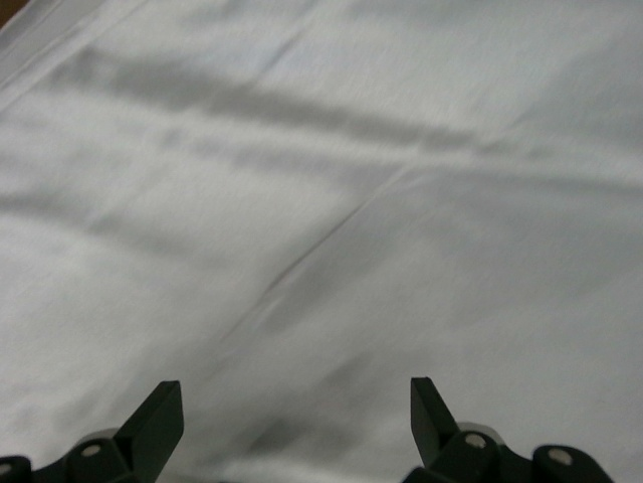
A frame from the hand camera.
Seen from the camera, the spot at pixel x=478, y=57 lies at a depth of 17.6 centimeters.
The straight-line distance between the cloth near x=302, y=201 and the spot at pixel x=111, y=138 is 9.5 centimeters.
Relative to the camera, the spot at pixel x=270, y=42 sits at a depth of 17.3 centimeters.
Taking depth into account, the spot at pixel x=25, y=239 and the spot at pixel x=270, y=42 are 15.5 centimeters apart.
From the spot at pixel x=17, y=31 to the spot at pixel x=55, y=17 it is 1.8 centimeters.
